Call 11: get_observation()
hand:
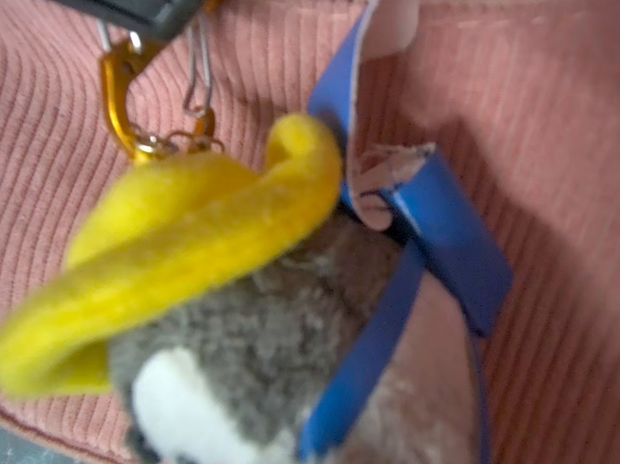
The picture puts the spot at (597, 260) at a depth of 0.06 metres.
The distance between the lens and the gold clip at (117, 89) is 0.08 metres.
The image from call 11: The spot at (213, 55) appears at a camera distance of 0.08 metres.
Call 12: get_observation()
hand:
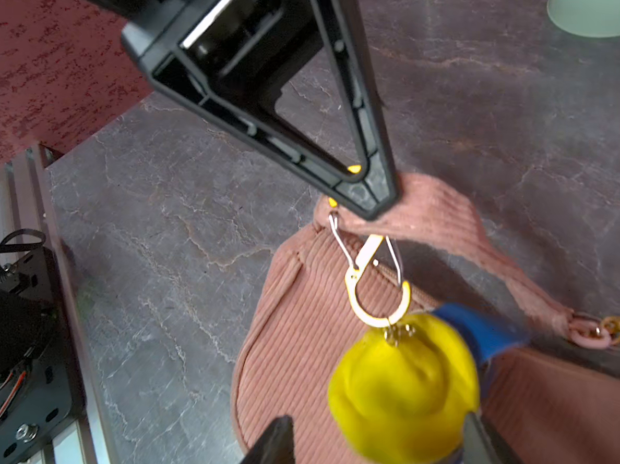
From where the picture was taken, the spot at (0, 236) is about 0.48 metres away.
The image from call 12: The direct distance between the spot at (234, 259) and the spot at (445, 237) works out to 0.25 metres.
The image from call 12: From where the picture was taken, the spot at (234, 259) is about 0.33 metres away.
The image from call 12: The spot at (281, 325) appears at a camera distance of 0.25 metres.
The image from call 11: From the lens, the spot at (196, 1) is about 0.07 metres away.
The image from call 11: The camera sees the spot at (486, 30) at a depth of 0.06 metres.
